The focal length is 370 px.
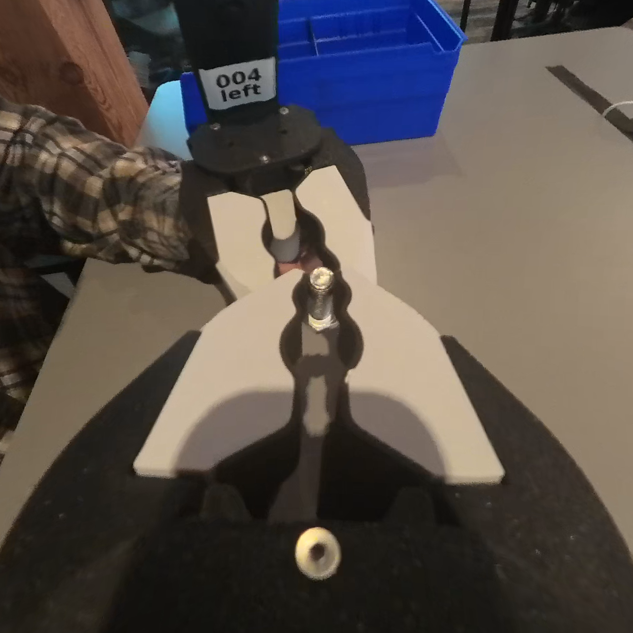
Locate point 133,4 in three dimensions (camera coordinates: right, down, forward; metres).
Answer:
(-0.957, -1.637, 1.847)

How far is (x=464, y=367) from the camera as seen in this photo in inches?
3.36

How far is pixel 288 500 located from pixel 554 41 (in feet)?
2.452

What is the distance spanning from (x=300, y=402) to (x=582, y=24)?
8.912 ft

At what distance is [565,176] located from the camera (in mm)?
366

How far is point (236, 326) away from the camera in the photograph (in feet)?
0.320

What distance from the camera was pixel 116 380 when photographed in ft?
0.910

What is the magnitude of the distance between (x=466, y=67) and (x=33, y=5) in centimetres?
62.5

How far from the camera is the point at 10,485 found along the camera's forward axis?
0.793 feet

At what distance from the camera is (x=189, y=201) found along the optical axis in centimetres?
18.2

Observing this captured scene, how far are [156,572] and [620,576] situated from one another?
6.3 centimetres

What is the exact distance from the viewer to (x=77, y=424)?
261 millimetres

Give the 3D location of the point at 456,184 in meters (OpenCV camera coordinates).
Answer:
(0.146, -0.139, 0.374)

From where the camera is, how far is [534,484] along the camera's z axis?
6.3 centimetres

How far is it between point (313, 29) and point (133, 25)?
1.907 m

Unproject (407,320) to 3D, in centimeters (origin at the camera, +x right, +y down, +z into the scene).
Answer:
(2.5, 0.1, 10.1)

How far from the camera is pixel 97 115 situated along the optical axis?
624mm
